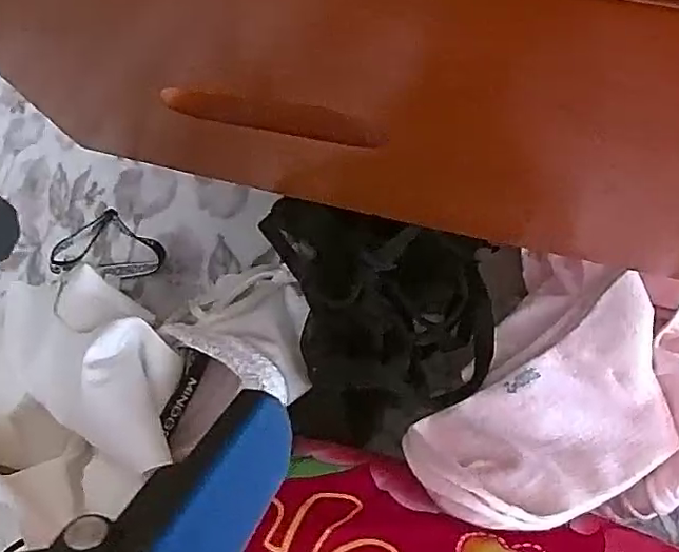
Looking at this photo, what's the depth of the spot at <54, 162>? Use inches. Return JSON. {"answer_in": 19.0}
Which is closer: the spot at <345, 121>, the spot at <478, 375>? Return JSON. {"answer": "spot at <345, 121>"}
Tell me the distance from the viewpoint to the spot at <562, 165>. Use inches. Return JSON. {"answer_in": 6.7}
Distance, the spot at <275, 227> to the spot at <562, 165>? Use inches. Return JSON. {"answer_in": 6.8}
